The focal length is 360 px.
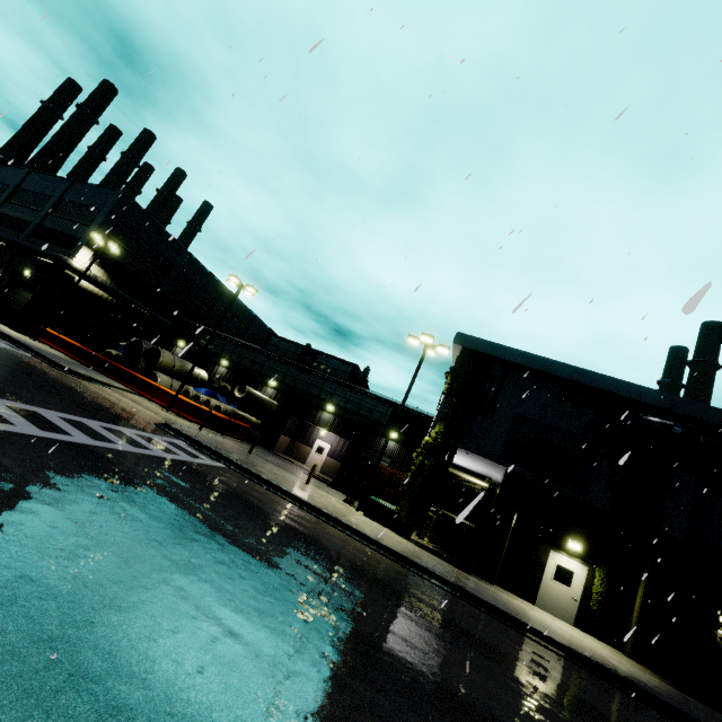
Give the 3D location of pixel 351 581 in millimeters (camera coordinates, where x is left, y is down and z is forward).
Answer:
(230, 5298, 8672)

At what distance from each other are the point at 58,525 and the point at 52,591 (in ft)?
5.49

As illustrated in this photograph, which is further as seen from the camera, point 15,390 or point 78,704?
point 15,390

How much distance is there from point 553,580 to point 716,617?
19.6 ft

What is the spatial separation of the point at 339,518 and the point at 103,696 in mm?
11640

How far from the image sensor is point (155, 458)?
37.3 ft

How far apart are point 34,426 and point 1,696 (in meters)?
8.37

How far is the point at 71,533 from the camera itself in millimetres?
5211

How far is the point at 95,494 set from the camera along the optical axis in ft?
22.4

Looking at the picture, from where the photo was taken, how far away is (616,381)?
16.7 meters

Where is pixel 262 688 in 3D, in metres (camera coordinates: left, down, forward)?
(1.09, 3.61, 3.98)

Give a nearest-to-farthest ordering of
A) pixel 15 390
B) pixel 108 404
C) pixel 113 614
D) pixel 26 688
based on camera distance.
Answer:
pixel 26 688 → pixel 113 614 → pixel 15 390 → pixel 108 404

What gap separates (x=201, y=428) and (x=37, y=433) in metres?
14.0

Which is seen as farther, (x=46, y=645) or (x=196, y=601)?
(x=196, y=601)

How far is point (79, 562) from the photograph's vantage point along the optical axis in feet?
15.3

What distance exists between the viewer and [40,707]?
274 centimetres

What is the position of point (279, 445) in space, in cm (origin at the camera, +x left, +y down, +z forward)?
(708, 727, 3123)

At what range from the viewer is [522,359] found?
714 inches

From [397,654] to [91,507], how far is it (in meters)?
5.86

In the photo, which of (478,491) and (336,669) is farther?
(478,491)

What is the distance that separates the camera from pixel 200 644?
13.8ft

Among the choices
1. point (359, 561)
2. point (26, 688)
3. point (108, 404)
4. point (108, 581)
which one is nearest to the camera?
point (26, 688)

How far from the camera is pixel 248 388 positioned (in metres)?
27.5
